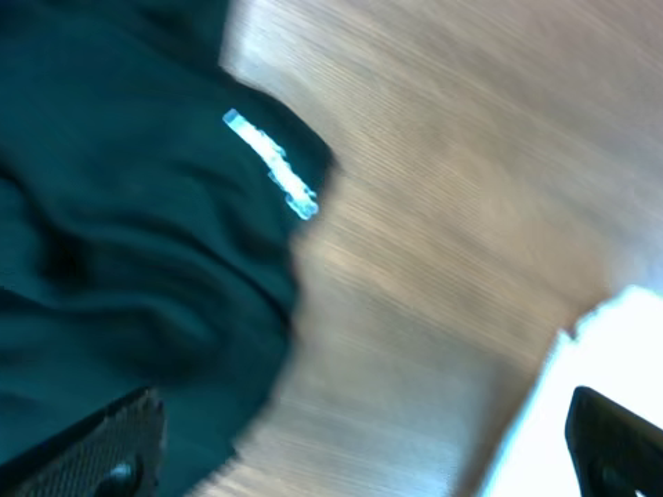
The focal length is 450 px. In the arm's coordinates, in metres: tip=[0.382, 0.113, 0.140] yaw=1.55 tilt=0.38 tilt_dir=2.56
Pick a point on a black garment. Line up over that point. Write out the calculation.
Black garment: at (112, 221)
Going straight down, the gripper lands at: (309, 274)
Gap right in the picture ≈ -0.085 m
Gap up in the picture ≈ 0.031 m
Picture right, in the arm's axes = (cos(yaw), sin(yaw)) = (cos(1.55), sin(1.55)) = (0.021, 1.000)
Picture up, in the arm's axes = (-sin(yaw), cos(yaw)) = (-1.000, 0.021)
Move = gap right * picture right + gap up * picture up = -0.085 * (0.021, 1.000) + 0.031 * (-1.000, 0.021) = (-0.033, -0.084) m
Target = tip + move = (0.382, 0.113) + (-0.033, -0.084) = (0.349, 0.029) m
Length of the move = sqrt((-0.033)^2 + (-0.084)^2) = 0.090 m
Lined up before the move (within 0.02 m)? 0.090 >= 0.02, so no
